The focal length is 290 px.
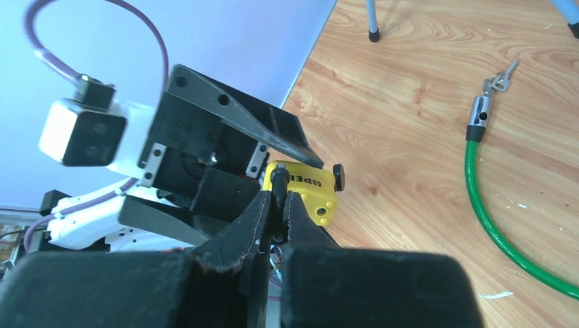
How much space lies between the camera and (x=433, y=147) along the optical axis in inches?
16.74

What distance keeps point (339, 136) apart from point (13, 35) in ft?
1.965

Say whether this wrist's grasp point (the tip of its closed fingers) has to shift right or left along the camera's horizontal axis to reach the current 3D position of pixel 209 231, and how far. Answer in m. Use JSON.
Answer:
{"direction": "left", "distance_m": 0.049}

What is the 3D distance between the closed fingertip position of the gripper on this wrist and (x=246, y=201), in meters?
0.104

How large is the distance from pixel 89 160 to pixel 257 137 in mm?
122

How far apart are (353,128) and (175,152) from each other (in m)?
0.384

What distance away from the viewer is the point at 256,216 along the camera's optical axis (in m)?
0.104

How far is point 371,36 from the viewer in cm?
54.0

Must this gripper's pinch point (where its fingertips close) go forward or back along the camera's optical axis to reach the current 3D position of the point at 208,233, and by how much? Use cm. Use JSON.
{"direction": "forward", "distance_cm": 6.0}

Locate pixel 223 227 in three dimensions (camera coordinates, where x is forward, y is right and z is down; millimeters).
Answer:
(227, -49, 50)

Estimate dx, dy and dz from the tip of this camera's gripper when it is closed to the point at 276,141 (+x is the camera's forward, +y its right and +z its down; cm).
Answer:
(3.3, 0.0, -3.1)

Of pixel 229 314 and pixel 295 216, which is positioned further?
pixel 295 216

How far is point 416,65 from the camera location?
474 mm

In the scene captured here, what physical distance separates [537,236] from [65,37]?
0.780m

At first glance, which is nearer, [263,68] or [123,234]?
[123,234]

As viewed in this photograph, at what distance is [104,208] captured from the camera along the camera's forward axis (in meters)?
0.373

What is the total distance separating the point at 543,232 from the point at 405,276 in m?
0.392

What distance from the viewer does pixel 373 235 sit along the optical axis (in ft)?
1.529

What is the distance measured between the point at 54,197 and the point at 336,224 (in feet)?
1.437

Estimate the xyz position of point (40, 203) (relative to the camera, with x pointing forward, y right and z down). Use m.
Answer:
(0.650, -0.552, 0.093)

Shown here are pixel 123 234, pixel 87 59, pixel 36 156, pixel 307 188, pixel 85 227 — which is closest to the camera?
pixel 307 188

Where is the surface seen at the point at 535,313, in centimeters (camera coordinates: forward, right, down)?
(30.4, 26.1, 15.9)

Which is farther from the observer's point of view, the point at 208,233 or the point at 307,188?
the point at 208,233

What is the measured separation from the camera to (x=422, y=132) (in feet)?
1.452

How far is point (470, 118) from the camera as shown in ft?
1.243

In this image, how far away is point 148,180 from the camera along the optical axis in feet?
0.747

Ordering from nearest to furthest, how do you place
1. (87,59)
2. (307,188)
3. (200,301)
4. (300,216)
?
(200,301) → (300,216) → (307,188) → (87,59)
